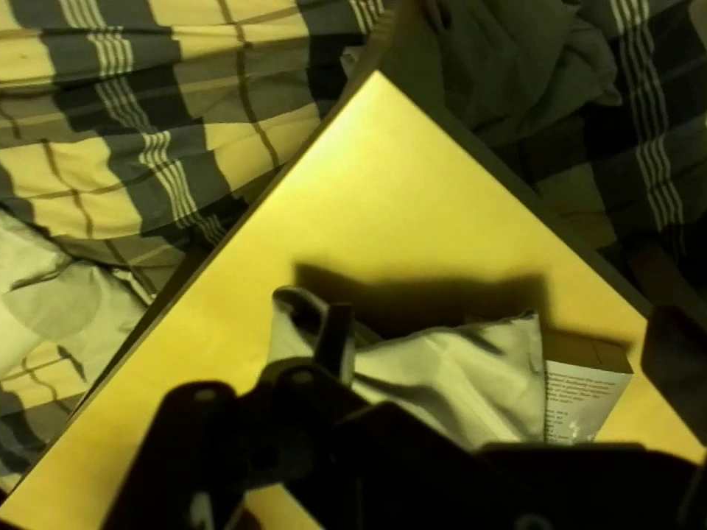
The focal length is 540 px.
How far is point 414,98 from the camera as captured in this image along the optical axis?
27.5cm

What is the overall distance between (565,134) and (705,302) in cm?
37.5

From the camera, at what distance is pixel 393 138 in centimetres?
28.0

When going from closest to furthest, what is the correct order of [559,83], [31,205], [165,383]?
[165,383]
[559,83]
[31,205]

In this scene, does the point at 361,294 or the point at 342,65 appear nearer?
the point at 361,294

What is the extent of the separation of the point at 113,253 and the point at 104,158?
15.2 cm

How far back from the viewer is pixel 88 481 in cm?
47.6

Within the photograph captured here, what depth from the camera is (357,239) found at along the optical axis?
12.43 inches

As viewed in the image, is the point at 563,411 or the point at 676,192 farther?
the point at 676,192

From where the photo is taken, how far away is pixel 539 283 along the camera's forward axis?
316 mm

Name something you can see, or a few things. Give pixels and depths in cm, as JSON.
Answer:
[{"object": "pillow case cover", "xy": [465, 376], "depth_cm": 31.0}, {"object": "book", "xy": [582, 398], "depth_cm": 31.8}]

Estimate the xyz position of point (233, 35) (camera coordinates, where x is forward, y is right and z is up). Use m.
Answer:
(0.641, -0.139, 0.267)

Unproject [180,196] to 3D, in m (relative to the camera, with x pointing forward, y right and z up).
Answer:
(0.763, -0.237, 0.095)

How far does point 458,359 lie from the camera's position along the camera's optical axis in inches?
12.12

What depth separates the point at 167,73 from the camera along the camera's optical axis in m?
0.660

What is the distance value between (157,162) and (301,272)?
49.2cm

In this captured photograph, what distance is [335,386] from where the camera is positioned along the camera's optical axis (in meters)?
0.114

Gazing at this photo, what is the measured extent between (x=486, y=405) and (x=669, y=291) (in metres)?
0.533
